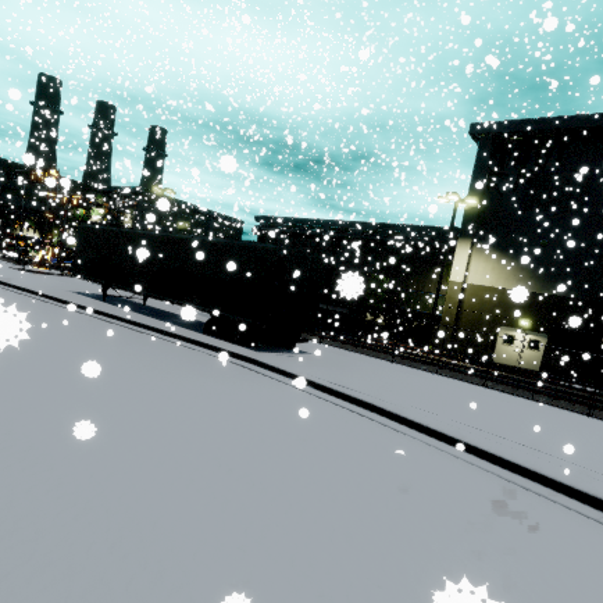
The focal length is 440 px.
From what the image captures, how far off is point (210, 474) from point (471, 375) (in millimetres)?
15313

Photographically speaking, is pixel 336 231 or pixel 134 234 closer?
pixel 134 234

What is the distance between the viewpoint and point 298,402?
33.5 ft

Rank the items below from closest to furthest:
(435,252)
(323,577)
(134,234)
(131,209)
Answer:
(323,577), (134,234), (435,252), (131,209)

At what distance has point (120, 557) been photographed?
3701mm

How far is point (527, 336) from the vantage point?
28375 millimetres

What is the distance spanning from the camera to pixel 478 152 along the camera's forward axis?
3125 cm

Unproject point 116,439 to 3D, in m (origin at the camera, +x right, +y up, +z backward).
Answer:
(-2.64, -2.00, -6.32)

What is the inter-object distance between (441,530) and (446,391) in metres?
9.18

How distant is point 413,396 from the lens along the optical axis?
39.0 ft

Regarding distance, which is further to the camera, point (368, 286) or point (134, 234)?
point (368, 286)

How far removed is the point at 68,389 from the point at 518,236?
2881 centimetres

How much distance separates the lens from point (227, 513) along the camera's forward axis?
4719mm

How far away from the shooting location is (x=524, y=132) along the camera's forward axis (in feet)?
96.3

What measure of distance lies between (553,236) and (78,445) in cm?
2981

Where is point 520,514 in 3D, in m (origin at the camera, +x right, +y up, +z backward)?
(3.10, -3.03, -5.88)

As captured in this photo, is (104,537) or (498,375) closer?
(104,537)

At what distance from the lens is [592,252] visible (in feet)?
87.3

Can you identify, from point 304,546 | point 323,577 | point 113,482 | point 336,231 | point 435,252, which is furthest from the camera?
point 336,231

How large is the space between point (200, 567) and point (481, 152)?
32.9 meters

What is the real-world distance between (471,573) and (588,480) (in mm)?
4325

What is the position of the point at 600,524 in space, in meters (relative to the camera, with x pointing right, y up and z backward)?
(4.35, -3.25, -5.97)

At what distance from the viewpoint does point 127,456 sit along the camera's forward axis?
5810 millimetres
